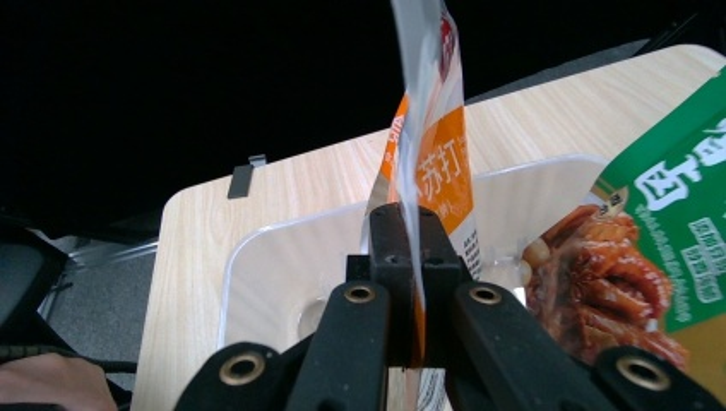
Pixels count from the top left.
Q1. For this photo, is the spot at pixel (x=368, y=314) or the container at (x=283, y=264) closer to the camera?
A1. the spot at pixel (x=368, y=314)

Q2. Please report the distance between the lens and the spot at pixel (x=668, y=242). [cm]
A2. 16.2 cm

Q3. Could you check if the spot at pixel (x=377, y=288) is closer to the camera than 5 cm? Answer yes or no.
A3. no

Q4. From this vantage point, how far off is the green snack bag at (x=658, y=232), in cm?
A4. 16.8 cm

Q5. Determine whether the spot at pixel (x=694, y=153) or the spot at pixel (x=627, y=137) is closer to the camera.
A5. the spot at pixel (x=694, y=153)

